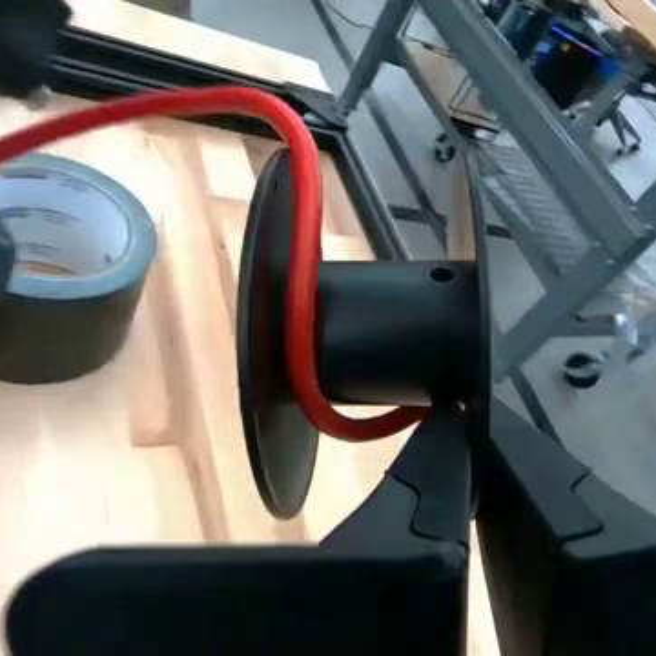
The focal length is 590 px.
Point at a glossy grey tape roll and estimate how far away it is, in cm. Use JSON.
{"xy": [31, 338], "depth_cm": 28.9}
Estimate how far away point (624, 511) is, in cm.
6.4
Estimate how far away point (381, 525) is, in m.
0.060
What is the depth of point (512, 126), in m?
1.447
